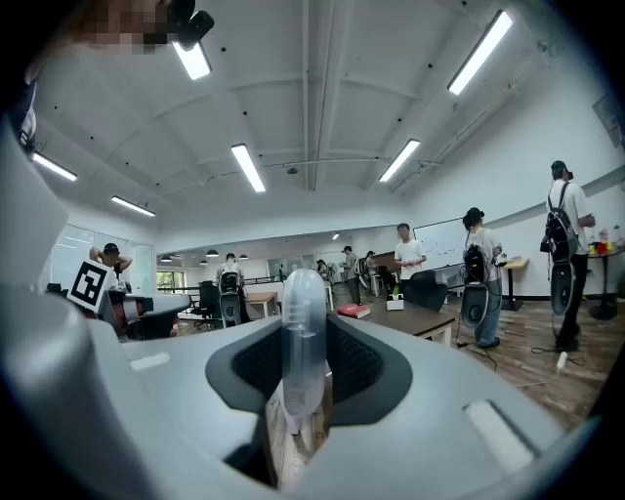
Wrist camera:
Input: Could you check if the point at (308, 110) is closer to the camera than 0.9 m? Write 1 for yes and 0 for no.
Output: 0
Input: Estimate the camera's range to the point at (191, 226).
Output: It's about 3.73 m away.
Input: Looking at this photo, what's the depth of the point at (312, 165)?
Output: Looks like 3.11 m.
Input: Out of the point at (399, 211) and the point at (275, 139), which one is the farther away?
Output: The point at (399, 211), I'd say.
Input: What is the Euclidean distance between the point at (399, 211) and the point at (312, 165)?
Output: It's about 2.93 m.
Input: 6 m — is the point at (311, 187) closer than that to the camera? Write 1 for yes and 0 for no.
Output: 1
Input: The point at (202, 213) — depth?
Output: I'd say 3.79 m.
